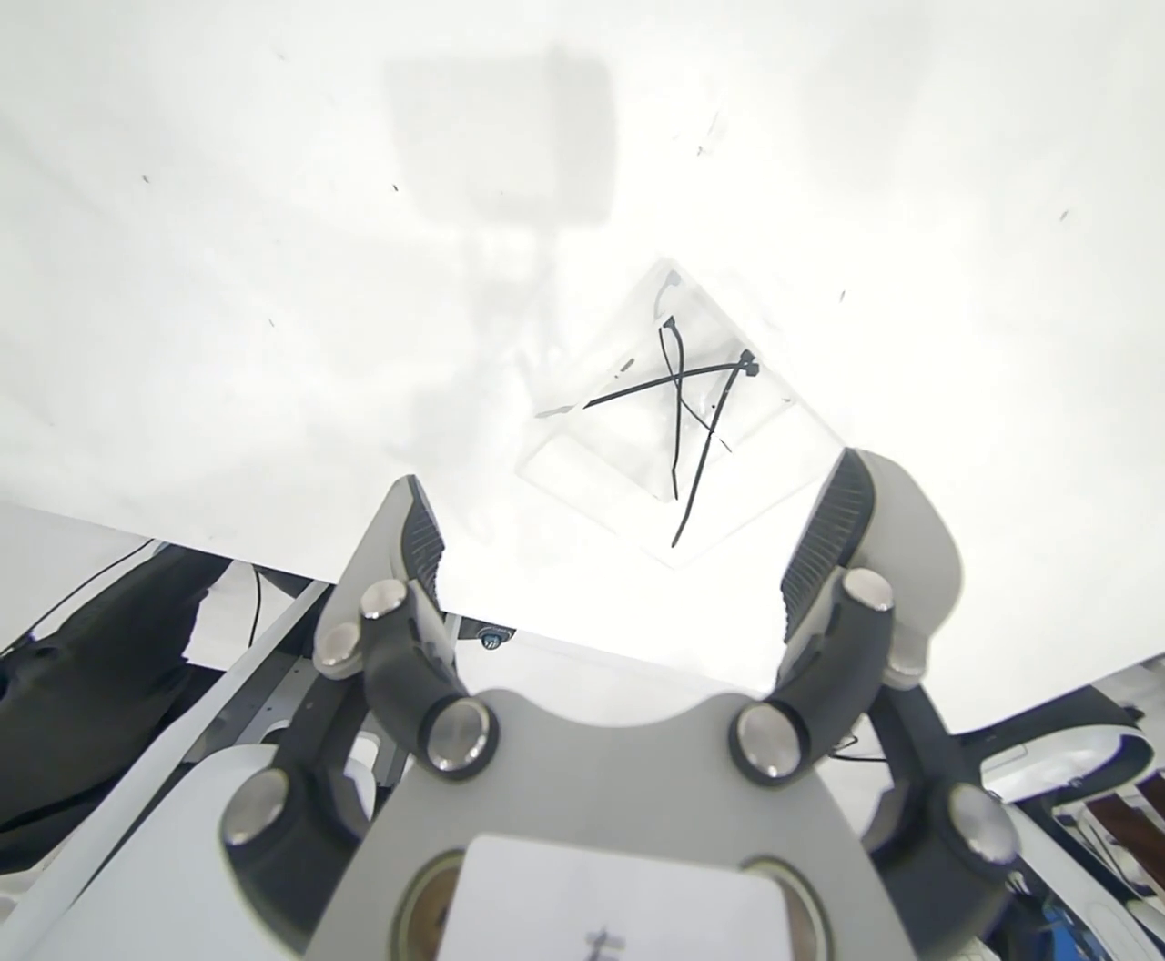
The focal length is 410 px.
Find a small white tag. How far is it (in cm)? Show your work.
Pixel: (528, 899)
Opposite edges: (454, 897), (783, 897)
Apparent span = 783 - 454 = 329 px
True span: about 3.3 cm
Depth = focal length * true span / apparent span = 410 * 3.3 / 329 = 4.1 cm
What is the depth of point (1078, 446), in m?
0.21
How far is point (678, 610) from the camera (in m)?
0.28
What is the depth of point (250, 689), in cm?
52.3
